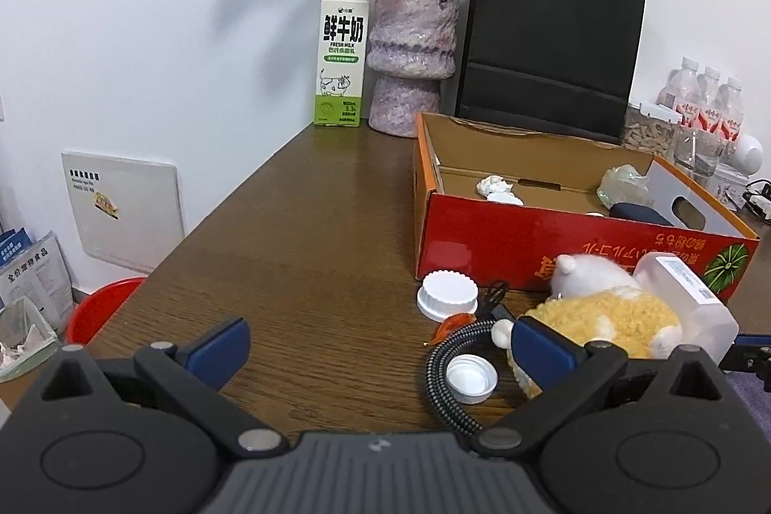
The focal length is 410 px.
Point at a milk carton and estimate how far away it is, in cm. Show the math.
Position in the image: (342, 53)
Opposite edges: (318, 51), (365, 54)
Apparent size = √((365 − 318)² + (54 − 51)²) = 47 px
Real size ≈ 7.0 cm
Distance from the camera = focal length × real size ÷ apparent size = 410 × 7.0 ÷ 47 = 61.1 cm
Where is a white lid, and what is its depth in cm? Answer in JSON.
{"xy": [448, 294], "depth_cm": 26.2}
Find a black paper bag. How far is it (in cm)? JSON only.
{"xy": [550, 42], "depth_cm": 51.7}
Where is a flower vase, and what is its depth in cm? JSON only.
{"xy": [411, 59], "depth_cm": 54.6}
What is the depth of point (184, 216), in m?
0.899
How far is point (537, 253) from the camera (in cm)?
27.8
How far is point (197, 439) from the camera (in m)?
0.055
